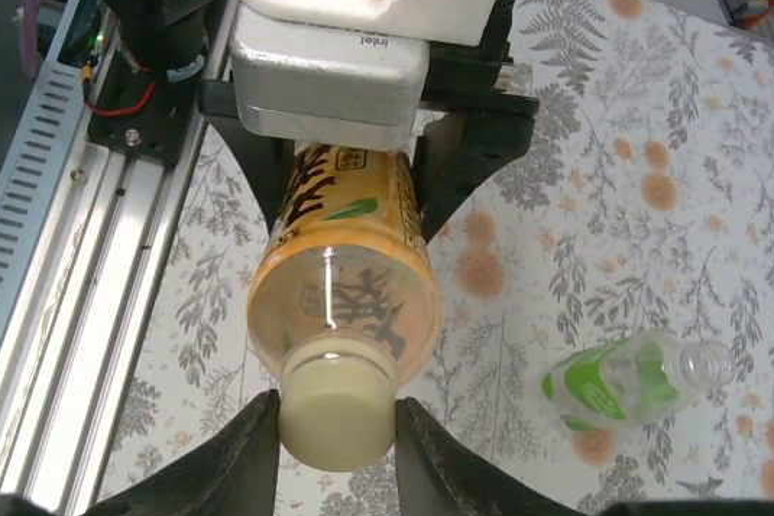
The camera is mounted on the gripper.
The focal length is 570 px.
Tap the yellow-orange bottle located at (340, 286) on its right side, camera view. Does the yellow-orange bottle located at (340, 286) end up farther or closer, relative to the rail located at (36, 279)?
Closer

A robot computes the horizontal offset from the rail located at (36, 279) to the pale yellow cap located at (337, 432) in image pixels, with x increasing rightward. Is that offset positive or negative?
Positive

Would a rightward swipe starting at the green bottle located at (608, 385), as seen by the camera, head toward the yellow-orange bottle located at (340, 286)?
No

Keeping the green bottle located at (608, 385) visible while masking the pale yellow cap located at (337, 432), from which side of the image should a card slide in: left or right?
Left

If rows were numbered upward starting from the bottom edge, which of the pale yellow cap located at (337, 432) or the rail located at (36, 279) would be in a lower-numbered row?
The pale yellow cap

